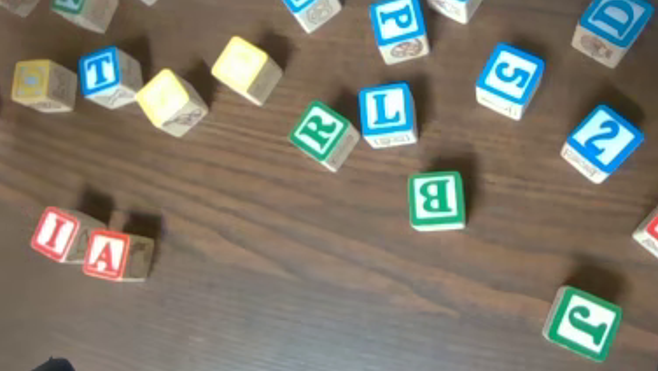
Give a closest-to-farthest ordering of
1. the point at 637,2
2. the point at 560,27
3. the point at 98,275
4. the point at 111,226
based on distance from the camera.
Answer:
the point at 637,2, the point at 560,27, the point at 98,275, the point at 111,226

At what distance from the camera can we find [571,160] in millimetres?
326

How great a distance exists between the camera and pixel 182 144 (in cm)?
40.6

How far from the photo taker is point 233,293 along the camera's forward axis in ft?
1.234

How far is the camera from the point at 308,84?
0.388 meters

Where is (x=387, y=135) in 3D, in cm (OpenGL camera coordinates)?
(3.5, 3.0, -33.9)

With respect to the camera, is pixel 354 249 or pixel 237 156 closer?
pixel 354 249

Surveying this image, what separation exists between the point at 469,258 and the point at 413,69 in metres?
0.127

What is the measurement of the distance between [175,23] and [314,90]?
12.4 centimetres

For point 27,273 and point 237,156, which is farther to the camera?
point 27,273

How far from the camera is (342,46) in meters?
0.386

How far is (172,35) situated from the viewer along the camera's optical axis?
425mm

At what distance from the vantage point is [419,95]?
36.6cm

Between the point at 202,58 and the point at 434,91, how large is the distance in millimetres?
171

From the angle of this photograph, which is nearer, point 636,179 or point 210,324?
point 636,179

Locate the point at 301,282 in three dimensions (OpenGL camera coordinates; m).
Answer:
(-0.017, -0.062, -0.365)

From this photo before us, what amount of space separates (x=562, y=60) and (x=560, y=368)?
184 millimetres

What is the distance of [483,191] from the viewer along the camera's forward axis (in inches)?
13.55

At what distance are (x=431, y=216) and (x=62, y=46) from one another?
323 mm

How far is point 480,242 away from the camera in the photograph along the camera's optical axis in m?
0.340

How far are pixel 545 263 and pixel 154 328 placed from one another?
256 mm

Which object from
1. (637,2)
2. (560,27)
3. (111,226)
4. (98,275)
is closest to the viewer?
(637,2)

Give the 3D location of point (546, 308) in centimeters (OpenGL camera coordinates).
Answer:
(12.6, -7.1, -32.3)
